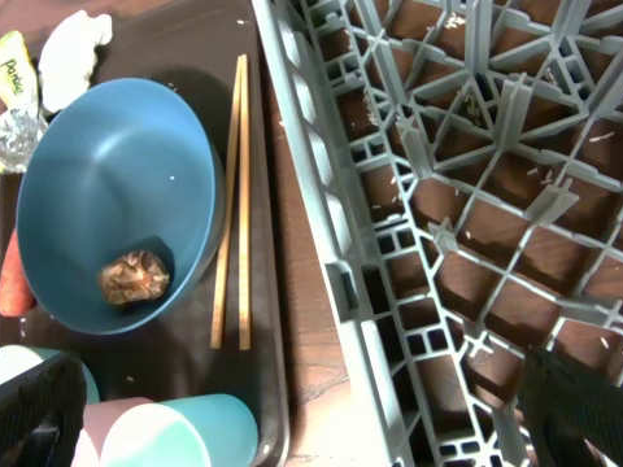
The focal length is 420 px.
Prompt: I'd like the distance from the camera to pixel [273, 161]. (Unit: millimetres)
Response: Estimated at 335 mm.

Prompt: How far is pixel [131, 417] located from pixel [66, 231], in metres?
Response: Estimated: 0.203 m.

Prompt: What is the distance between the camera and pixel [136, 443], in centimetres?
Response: The camera is 25.8 cm from pixel [136, 443].

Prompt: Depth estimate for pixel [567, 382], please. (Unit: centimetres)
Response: Maybe 7.5 cm.

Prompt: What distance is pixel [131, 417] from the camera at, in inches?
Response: That's 9.9 in.

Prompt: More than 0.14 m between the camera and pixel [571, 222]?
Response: Yep

